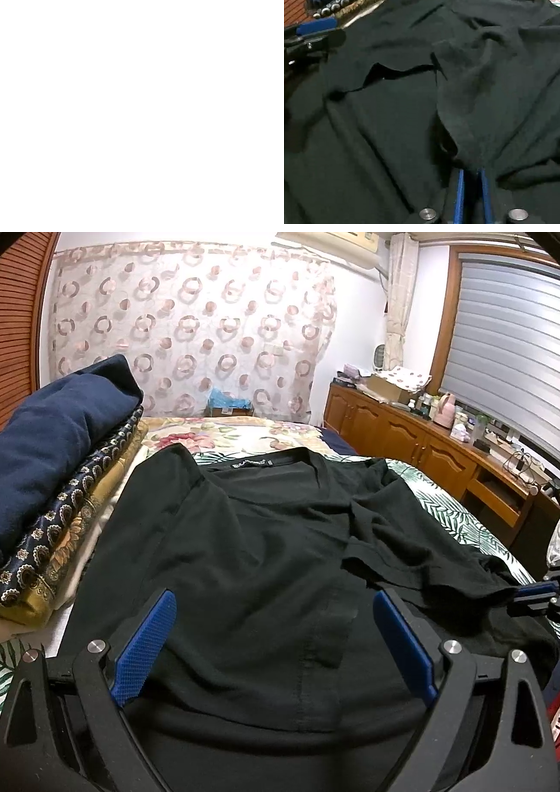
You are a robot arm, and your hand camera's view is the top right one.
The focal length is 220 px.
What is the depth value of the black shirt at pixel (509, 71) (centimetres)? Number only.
20.4

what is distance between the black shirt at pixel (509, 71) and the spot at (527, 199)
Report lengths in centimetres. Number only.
12.2

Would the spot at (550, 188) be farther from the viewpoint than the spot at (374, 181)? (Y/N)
N

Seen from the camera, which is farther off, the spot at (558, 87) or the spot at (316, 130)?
spot at (316, 130)

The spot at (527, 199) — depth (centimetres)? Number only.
13.9

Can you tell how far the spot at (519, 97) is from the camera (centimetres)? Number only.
18.1

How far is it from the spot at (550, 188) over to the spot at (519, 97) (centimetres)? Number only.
8.2

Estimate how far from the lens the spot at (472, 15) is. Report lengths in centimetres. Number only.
31.0

